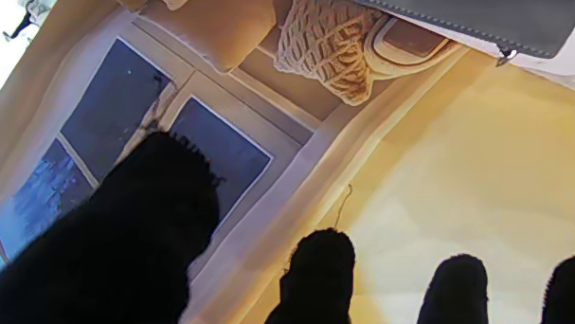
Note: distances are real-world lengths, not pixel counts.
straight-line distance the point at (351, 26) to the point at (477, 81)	23 centimetres
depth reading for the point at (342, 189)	62 centimetres
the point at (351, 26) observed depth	76 centimetres
